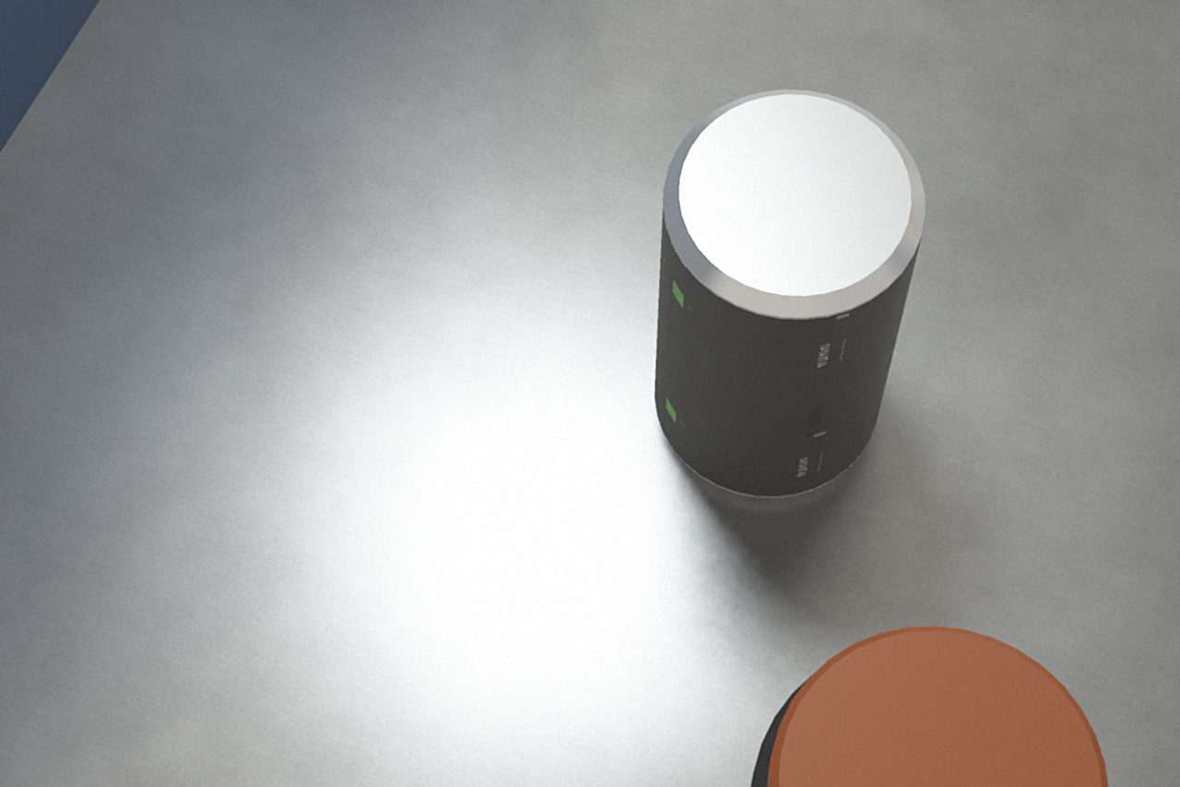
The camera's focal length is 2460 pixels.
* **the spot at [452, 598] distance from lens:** 27.6 in.
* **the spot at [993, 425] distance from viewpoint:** 28.5 in.
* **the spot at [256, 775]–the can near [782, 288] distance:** 8.1 in.
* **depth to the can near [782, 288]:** 23.8 in.
